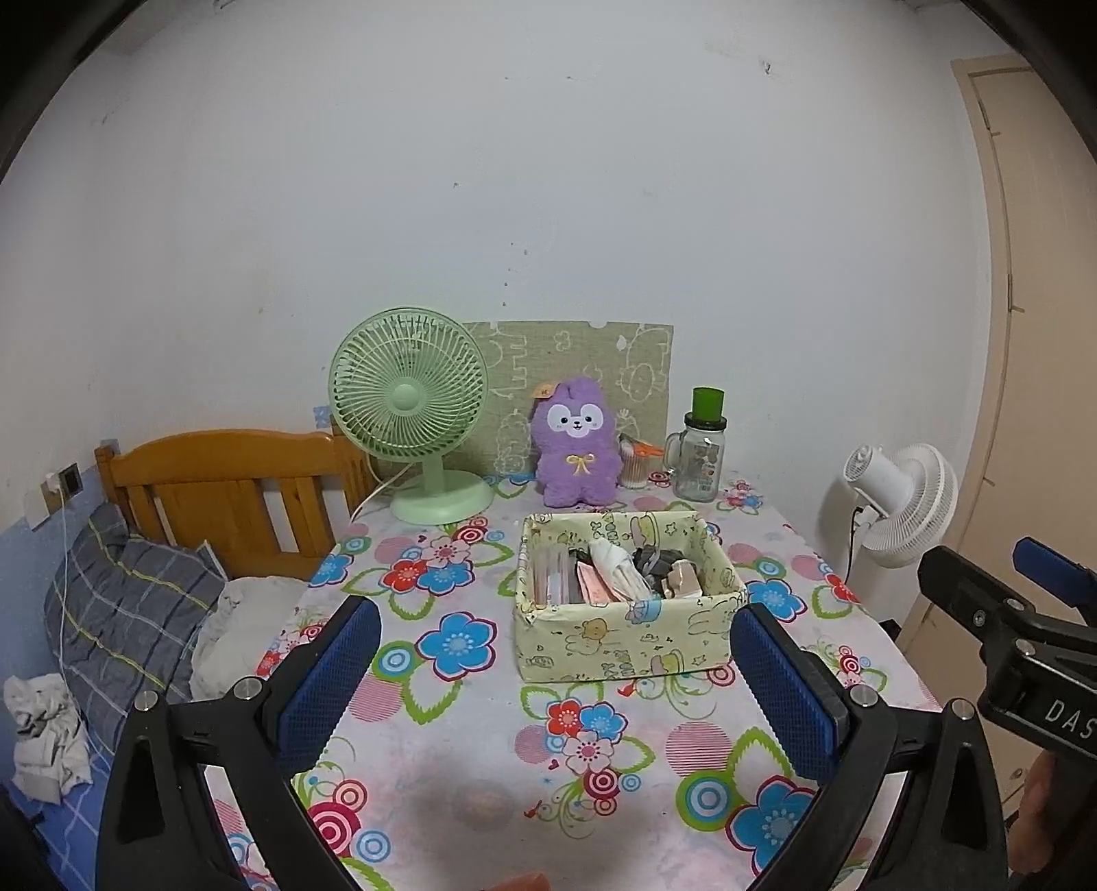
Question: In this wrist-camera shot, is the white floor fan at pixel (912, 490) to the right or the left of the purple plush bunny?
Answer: Right.

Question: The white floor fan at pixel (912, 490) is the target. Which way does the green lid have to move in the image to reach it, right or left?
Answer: Right.

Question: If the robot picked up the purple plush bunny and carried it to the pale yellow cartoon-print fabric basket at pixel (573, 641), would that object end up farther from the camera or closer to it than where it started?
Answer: Closer.

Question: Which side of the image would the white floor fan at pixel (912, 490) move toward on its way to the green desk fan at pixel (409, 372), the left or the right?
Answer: Left.

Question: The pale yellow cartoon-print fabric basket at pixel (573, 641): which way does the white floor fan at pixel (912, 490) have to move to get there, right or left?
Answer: Left.

